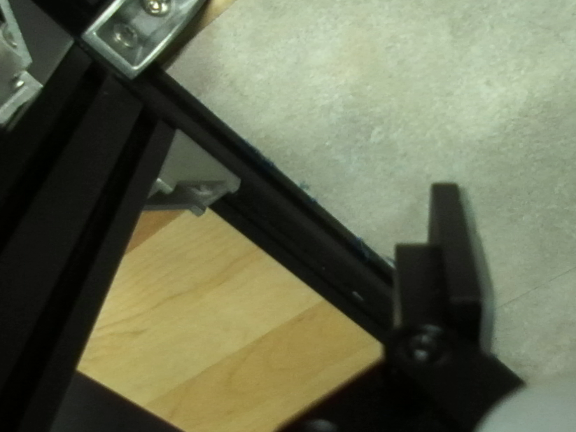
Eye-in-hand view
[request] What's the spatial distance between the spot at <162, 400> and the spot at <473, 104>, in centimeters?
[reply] Close to 22 centimeters.
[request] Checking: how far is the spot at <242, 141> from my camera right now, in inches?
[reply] Roughly 11 inches from the viewpoint.
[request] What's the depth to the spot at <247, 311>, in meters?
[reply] It's roughly 0.33 meters from the lens.
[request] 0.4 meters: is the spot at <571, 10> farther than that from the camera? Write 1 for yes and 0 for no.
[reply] 0
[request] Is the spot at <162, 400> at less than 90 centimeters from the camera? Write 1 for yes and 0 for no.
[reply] 1
